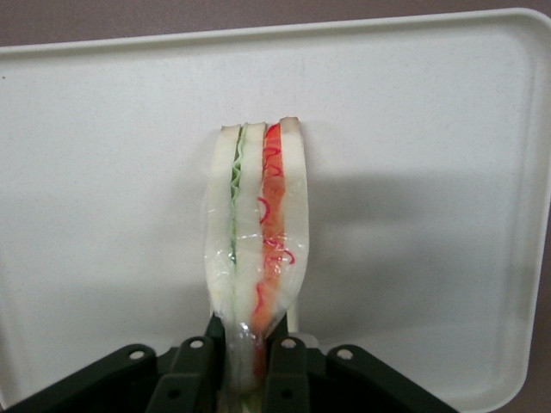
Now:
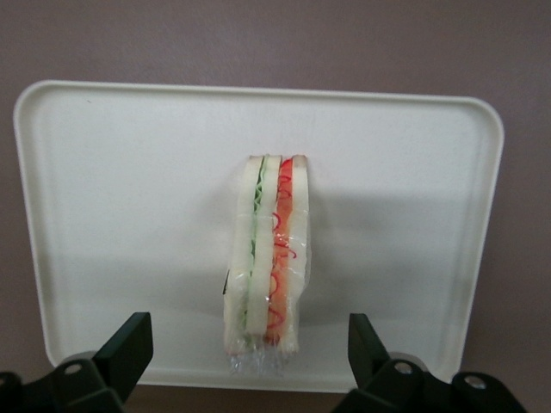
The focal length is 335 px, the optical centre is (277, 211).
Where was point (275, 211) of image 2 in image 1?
[260, 195]
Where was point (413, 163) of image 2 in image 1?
[443, 112]
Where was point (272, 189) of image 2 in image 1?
[255, 168]
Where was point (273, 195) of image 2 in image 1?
[257, 176]
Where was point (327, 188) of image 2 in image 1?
[331, 160]
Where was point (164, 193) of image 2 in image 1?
[119, 188]
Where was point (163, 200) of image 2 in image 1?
[119, 198]
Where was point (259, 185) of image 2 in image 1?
[237, 163]
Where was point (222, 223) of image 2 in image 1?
[199, 219]
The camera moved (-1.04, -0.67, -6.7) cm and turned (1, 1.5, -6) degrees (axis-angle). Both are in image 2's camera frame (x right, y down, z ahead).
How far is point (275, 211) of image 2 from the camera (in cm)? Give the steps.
Match in image 1: (260, 195)
Lens distortion: small
With the camera's turn undone = (260, 195) rotated by (-1, -1.5, 6) degrees = (253, 199)
Parallax in x = 253 - 275 = -22 px
Pixels from centre = 253 - 277 = -24 px
Depth = (focal length * move right - pixels from centre * move ahead) / parallax = (335 * (-1.04) - (-24) * (-6.7)) / (-22) = (-348.4 - 160.8) / (-22) = -509.2 / (-22) = 23.1 cm
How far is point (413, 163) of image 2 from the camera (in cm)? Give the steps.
Match in image 1: (443, 112)
Lens distortion: small
With the camera's turn undone = (443, 112) rotated by (-1, -1.5, 6) degrees = (440, 137)
Parallax in x = 440 - 413 = 27 px
Pixels from centre = 440 - 277 = 163 px
Depth = (focal length * move right - pixels from centre * move ahead) / parallax = (335 * (-1.04) - 163 * (-6.7)) / 27 = (-348.4 - (-1092.1)) / 27 = 743.7 / 27 = 27.5 cm
